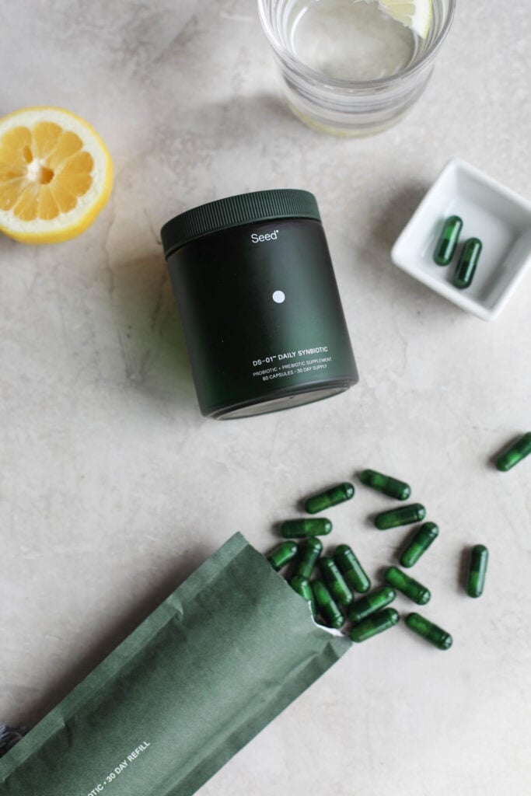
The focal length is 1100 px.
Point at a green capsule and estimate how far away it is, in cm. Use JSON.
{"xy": [386, 484], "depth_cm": 47.4}
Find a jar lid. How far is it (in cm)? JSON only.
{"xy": [237, 214], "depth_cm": 42.1}
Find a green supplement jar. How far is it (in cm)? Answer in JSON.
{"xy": [258, 303], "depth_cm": 42.3}
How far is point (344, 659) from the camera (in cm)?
47.8
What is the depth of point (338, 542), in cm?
48.3
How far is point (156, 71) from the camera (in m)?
0.478
